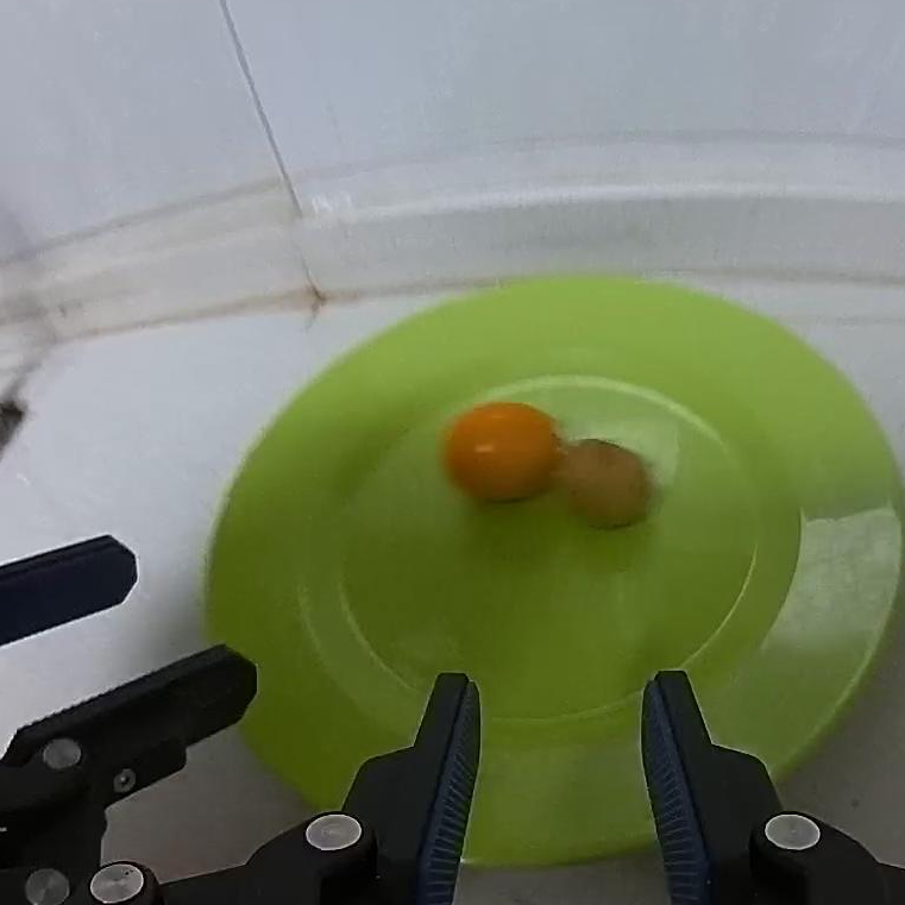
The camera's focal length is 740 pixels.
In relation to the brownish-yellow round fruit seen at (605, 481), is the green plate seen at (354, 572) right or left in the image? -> left
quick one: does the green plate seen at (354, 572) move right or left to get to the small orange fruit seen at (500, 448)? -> right
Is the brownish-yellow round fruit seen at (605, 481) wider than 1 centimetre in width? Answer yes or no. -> yes
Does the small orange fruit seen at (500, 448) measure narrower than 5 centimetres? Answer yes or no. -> yes
